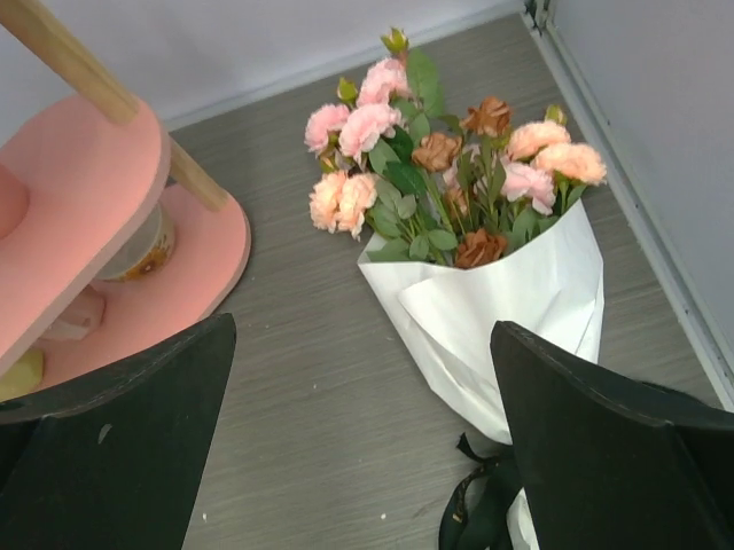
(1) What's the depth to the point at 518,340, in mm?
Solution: approximately 122 mm
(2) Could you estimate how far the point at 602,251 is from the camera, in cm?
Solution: approximately 47.1 cm
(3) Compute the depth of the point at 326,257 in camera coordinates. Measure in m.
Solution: approximately 0.528 m
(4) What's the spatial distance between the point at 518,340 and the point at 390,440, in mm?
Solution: approximately 360 mm
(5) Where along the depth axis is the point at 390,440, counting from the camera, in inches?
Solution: approximately 17.7 in
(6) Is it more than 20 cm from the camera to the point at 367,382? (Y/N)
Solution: Y
